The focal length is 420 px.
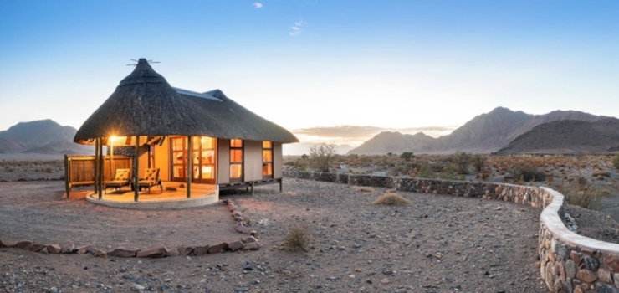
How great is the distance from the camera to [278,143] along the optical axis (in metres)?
16.5

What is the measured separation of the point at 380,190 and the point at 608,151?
57.5m

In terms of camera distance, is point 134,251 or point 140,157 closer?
point 134,251

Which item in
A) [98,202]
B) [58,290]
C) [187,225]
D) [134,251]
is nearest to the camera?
[58,290]

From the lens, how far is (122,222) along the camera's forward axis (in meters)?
8.86

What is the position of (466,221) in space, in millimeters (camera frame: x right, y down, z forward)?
(3691, 1762, 9859)

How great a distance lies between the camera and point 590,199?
12.4 m

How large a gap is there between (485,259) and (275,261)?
3.27m

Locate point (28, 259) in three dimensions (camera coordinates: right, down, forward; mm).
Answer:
(-3758, 1513, 5594)

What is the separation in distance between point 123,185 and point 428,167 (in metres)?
18.2

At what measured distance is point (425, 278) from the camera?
5.93 meters

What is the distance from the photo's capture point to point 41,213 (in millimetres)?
9648

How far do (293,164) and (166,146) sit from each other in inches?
953

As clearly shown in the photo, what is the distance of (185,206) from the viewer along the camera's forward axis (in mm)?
11484

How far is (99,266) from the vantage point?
5.64 m

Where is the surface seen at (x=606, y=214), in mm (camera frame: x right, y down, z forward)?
(7886, 1808, 11109)

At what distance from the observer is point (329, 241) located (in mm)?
7805

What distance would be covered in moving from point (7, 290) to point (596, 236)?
9.36 metres

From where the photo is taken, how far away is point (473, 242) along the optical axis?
7676 millimetres

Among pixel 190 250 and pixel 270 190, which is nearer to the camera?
pixel 190 250

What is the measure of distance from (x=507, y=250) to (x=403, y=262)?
5.79 ft

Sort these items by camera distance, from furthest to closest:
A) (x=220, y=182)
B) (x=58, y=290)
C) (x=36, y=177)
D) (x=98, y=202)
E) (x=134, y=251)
(x=36, y=177)
(x=220, y=182)
(x=98, y=202)
(x=134, y=251)
(x=58, y=290)

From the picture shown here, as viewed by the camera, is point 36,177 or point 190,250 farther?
point 36,177
